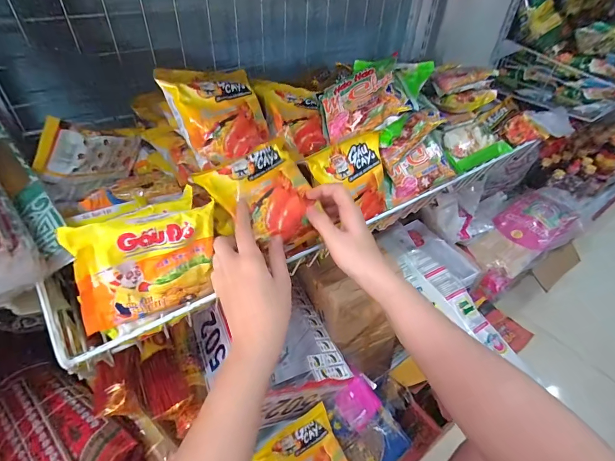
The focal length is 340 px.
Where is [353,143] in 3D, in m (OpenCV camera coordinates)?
(0.064, -0.121, 0.467)

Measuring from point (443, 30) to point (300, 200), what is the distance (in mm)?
807

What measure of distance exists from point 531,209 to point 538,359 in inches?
19.98

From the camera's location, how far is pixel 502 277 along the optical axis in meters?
0.85

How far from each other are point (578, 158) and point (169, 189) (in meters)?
1.45

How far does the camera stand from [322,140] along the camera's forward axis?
1.555 feet

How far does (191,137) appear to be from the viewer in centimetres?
40.5

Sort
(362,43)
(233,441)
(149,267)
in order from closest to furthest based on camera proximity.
1. (233,441)
2. (149,267)
3. (362,43)

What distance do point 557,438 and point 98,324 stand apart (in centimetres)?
38.9

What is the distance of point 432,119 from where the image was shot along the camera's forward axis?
51.8cm

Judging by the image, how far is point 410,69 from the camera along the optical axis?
0.51 metres

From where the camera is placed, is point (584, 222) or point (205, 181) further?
point (584, 222)

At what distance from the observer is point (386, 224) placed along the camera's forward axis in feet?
1.89

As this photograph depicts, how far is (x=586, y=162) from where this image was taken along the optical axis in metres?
1.25

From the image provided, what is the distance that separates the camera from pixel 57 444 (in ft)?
1.32

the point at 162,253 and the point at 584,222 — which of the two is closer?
the point at 162,253

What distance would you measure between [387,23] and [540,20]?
560mm

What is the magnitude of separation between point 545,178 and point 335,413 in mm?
1068

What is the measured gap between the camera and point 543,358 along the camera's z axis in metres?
1.08

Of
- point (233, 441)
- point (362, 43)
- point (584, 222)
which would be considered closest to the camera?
point (233, 441)

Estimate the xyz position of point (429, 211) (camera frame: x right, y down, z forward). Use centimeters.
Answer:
(29.1, -4.4, 80.0)

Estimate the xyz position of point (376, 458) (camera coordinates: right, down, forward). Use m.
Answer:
(0.105, 0.344, 0.507)
